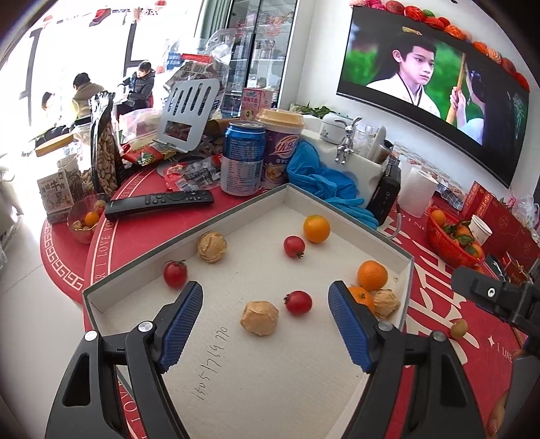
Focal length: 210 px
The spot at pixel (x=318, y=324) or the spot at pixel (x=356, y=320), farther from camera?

The spot at pixel (x=318, y=324).

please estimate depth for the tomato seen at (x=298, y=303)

6.4 inches.

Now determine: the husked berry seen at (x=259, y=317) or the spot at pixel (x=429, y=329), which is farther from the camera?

The spot at pixel (x=429, y=329).

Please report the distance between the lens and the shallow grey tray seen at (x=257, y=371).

5.0 inches.

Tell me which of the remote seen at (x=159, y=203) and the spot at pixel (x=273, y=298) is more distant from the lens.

The remote seen at (x=159, y=203).

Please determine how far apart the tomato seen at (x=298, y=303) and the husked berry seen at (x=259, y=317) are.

1.5 inches.

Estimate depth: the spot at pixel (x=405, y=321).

7.0 inches.

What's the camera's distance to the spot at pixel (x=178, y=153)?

15.8 inches.

